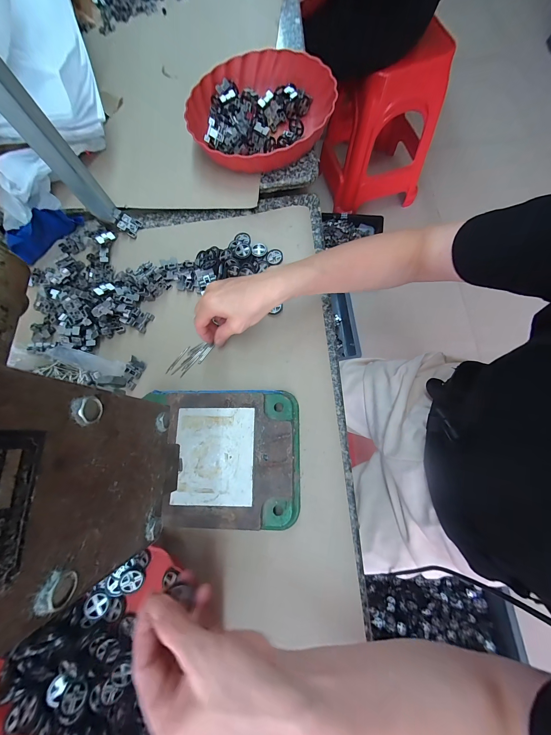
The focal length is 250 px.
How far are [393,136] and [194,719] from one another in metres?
1.705

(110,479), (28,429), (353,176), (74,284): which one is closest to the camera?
(28,429)

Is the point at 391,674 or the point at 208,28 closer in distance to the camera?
the point at 391,674

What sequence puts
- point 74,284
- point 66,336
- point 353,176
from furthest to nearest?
1. point 353,176
2. point 74,284
3. point 66,336

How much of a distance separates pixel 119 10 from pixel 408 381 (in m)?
1.066

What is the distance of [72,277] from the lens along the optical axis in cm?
42.0

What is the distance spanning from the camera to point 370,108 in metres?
0.862

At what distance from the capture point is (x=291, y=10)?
530mm

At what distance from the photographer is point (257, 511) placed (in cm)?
28.4

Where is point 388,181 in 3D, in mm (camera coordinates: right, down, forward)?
(487, -801, 1096)

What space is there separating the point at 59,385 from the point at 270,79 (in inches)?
26.42

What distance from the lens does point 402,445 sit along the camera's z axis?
41.6 centimetres

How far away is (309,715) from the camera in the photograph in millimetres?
176

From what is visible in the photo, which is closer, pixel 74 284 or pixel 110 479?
pixel 110 479

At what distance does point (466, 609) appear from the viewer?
0.789 m

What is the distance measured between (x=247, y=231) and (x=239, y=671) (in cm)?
50.8

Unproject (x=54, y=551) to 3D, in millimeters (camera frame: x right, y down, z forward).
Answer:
(-72, 60, 83)

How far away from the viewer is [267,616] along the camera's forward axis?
0.271m

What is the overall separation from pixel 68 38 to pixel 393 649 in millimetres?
916

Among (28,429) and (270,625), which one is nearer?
(28,429)

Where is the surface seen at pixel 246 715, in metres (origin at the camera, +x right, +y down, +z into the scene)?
(-0.019, 0.228, 0.167)

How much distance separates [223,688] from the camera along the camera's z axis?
0.550 ft

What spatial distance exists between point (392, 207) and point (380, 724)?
1.518 meters
